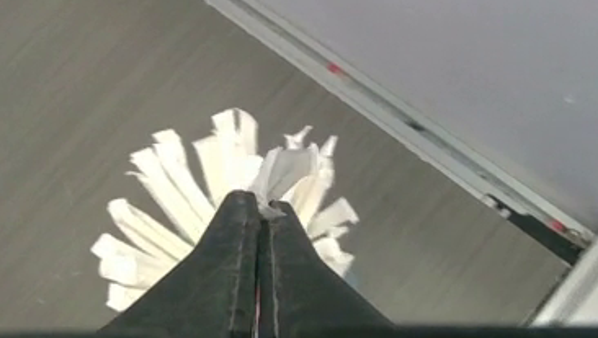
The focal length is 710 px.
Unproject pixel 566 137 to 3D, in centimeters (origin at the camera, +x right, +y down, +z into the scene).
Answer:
(19.7, -2.3, 53.0)

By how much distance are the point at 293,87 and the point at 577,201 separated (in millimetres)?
271

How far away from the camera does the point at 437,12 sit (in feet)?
1.66

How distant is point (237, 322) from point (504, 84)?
481 millimetres

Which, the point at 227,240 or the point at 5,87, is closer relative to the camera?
the point at 227,240

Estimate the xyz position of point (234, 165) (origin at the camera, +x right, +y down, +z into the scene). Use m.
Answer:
(-0.038, -0.002, 0.414)

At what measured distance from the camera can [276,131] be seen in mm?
662

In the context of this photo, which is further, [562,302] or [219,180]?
[562,302]

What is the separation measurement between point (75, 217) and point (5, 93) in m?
0.17

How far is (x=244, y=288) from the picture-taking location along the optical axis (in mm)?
95

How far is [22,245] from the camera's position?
666mm

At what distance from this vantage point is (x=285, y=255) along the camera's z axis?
110mm

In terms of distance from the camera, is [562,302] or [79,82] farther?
[79,82]

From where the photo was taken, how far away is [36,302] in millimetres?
644

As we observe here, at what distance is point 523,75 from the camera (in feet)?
1.63

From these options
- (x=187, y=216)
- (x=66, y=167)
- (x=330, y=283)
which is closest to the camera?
(x=330, y=283)

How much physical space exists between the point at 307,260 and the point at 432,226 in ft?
1.68

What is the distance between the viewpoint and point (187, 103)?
690 millimetres

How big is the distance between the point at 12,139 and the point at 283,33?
297 mm

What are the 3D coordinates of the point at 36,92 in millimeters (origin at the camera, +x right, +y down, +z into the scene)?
(-275, -80, 726)

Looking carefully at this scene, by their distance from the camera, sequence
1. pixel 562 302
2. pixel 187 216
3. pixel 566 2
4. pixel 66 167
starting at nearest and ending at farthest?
1. pixel 566 2
2. pixel 187 216
3. pixel 562 302
4. pixel 66 167

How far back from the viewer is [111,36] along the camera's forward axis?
2.408 ft

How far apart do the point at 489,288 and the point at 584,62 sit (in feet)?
0.71
